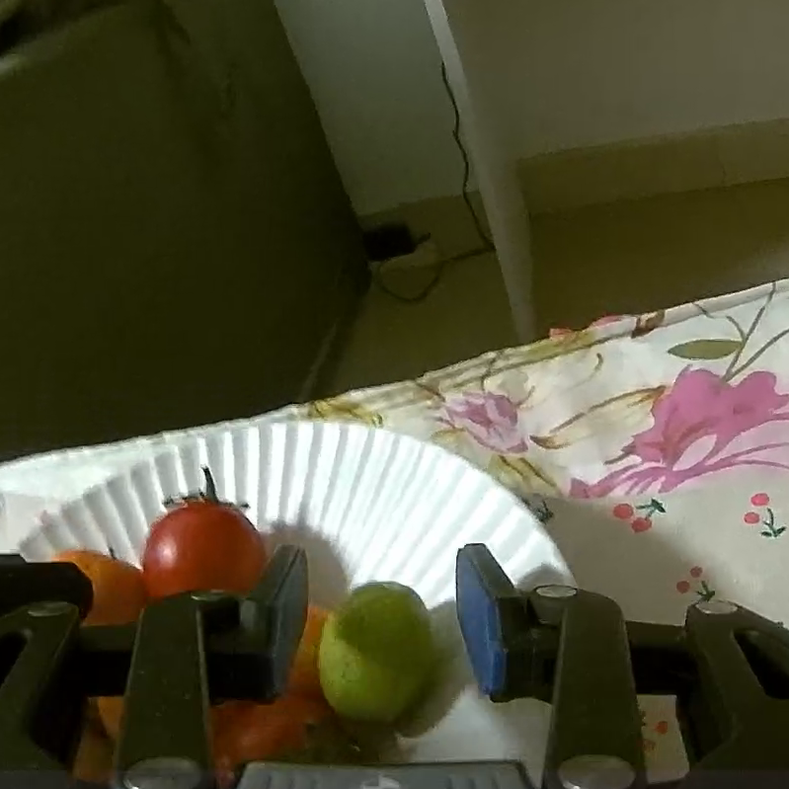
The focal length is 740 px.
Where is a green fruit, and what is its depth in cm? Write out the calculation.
Pixel: (374, 653)
Edge pixels: (319, 652), (434, 652)
Size in the image = 434 - 319 = 115 px
Real size ≈ 2.7 cm
Depth = focal length · real size / size in the image = 740 · 2.7 / 115 = 17.4 cm
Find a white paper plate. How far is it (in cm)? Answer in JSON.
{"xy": [374, 506], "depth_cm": 21.4}
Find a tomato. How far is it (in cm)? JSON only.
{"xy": [204, 541], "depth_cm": 19.8}
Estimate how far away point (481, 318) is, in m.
0.954
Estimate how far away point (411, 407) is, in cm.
29.8
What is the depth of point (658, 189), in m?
1.060
